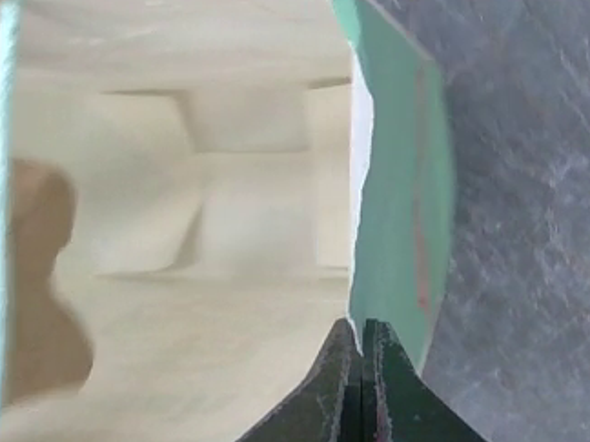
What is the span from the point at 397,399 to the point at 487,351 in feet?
1.172

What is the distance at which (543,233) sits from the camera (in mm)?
424

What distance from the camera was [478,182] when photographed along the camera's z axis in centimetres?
42.2

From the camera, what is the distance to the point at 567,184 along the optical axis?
0.420 m

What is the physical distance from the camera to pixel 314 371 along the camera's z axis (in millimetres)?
112

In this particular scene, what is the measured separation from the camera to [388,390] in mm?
102

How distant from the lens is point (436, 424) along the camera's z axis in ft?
0.290

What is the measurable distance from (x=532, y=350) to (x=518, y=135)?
0.135m

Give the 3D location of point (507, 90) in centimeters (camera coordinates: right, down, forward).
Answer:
(12.6, -7.8, 41.4)

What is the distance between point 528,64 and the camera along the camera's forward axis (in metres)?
0.412

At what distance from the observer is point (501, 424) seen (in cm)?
44.0

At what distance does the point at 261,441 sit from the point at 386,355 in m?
0.038

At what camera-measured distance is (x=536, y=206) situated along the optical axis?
422mm

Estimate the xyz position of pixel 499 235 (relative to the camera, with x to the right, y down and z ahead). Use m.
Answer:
(0.125, 0.009, 0.425)

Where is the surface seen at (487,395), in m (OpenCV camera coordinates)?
(0.122, 0.111, 0.438)
